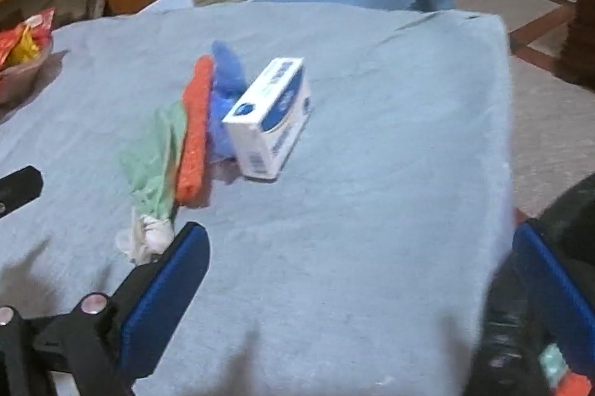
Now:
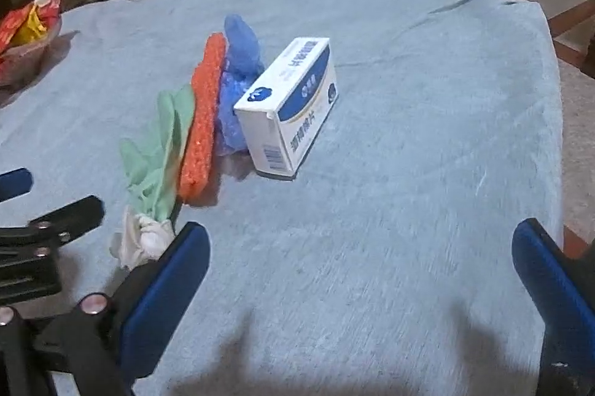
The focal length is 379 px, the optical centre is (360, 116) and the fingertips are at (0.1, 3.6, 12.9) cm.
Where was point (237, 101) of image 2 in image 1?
[225, 115]
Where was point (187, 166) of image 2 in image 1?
[183, 173]
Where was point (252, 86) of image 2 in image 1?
[237, 102]
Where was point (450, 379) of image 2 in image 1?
[424, 363]
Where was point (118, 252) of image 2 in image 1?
[126, 248]
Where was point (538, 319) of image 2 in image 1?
[479, 296]
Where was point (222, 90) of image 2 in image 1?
[211, 106]
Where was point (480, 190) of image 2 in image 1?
[435, 188]
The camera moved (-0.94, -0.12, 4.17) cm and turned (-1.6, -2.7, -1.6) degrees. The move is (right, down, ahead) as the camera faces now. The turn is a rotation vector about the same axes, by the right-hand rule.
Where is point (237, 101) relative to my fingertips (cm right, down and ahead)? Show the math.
In image 1: (225, 115)
Lens distortion: small
With the camera's turn undone = (225, 115) rotated by (1.6, 2.7, 1.6) degrees = (245, 101)
Disparity in x = 245 - 237 = 8 px, too small to triangulate
Estimated depth ~ 25.3 cm
Right of the camera ~ -8.6 cm
Down from the camera ~ -1.0 cm
From the fingertips = (right, down, depth) - fingertips = (-8.6, -1.0, 25.3) - (0.1, 3.6, 12.9) = (-8.7, -4.6, 12.4) cm
If I closed now, would that point be between the fingertips? no
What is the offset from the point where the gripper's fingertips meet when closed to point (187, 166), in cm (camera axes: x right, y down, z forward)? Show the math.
In image 1: (183, 173)
Lens distortion: too large to triangulate
Estimated depth ~ 23.3 cm
Right of the camera ~ -11.6 cm
Down from the camera ~ 3.4 cm
From the fingertips = (right, down, depth) - fingertips = (-11.6, 3.4, 23.3) - (0.1, 3.6, 12.9) = (-11.7, -0.2, 10.4) cm
If I closed now, would that point be between the fingertips? no
